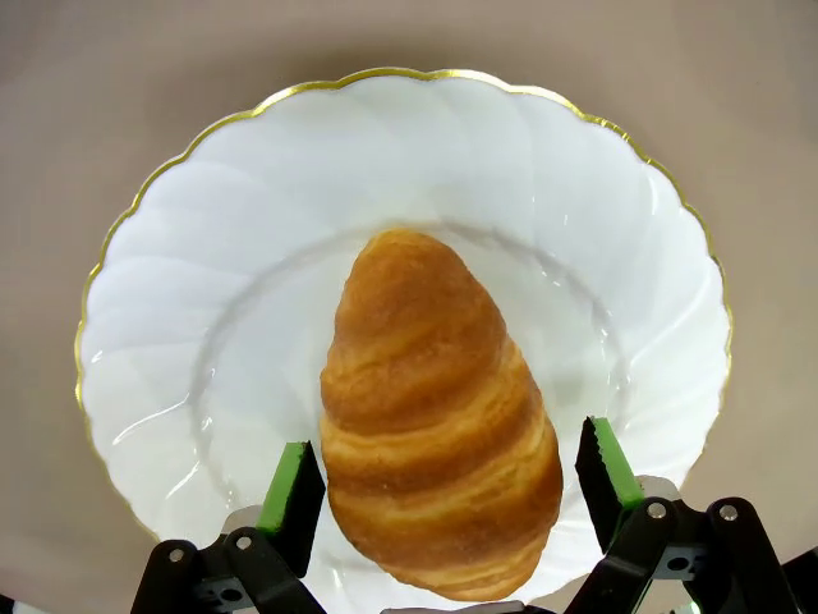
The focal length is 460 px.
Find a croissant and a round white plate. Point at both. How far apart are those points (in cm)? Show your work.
Croissant: at (439, 440), depth ≈ 10.7 cm
Round white plate: at (214, 287), depth ≈ 11.5 cm
Offset across the image ≈ 6.9 cm
Depth offset = 11.5 - 10.7 = 0.8 cm
Straight-line distance = √(offset across the image² + depth offset²) = √(6.9² + 0.8²) = 6.9 cm
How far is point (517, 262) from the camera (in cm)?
12.0
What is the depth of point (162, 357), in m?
0.122
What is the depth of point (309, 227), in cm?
11.0
